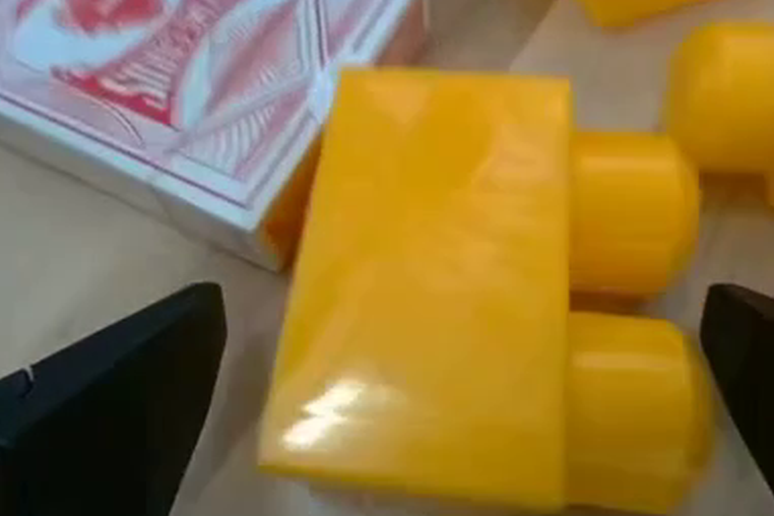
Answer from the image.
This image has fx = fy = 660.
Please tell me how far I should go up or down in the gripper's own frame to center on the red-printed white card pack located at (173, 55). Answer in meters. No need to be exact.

Shift 0.04 m up.

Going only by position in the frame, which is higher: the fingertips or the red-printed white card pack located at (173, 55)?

The red-printed white card pack located at (173, 55) is higher in the frame.

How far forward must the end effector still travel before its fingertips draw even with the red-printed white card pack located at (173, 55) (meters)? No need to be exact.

Still 0.03 m.

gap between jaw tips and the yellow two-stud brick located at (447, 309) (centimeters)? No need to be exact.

Around 2 cm, I'd say.

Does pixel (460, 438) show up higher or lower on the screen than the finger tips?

Pixel (460, 438) is lower in the picture.

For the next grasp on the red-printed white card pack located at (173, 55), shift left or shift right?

Left, as far as I can tell.

